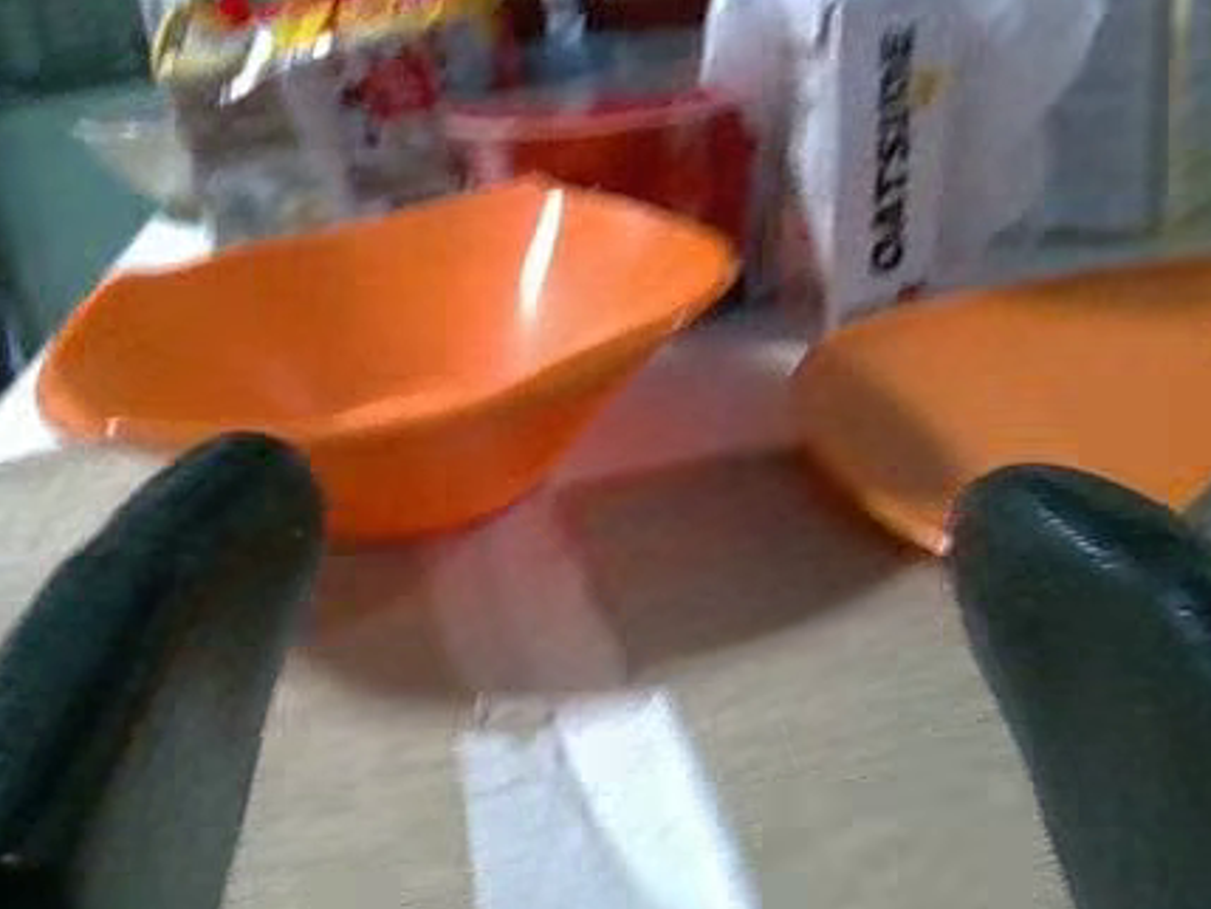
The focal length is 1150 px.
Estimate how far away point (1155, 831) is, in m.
0.07
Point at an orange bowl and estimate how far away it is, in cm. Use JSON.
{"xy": [433, 348], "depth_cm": 39.3}
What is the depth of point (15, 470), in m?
0.40
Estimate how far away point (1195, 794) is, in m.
0.07
